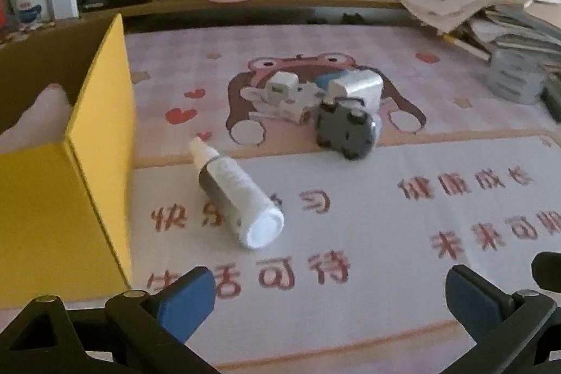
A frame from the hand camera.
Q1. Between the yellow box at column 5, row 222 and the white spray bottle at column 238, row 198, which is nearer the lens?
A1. Pretty sure it's the yellow box.

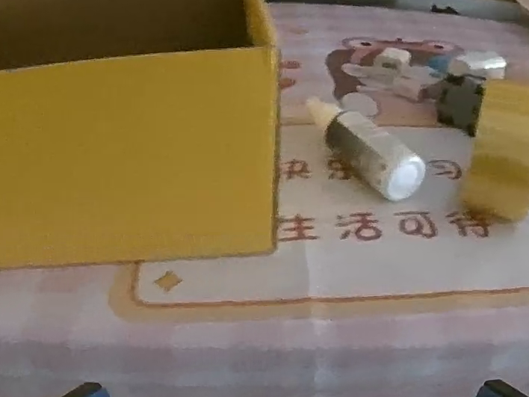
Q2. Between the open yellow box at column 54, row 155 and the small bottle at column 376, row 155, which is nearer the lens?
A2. Pretty sure it's the open yellow box.

